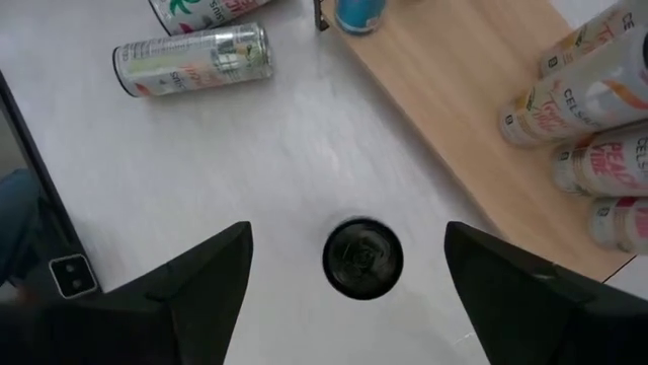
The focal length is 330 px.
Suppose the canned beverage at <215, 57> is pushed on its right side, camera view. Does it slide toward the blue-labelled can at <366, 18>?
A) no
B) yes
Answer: A) no
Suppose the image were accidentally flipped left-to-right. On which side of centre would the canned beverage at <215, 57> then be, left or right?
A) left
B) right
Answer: B) right
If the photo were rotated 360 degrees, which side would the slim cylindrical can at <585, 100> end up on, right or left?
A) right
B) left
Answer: A) right
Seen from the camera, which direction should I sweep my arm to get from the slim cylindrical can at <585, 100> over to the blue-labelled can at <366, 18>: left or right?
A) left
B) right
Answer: A) left
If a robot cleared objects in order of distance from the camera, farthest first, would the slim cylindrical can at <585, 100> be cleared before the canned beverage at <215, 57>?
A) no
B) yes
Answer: A) no
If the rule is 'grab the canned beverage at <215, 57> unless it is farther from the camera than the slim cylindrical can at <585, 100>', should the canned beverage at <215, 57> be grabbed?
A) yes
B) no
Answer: B) no
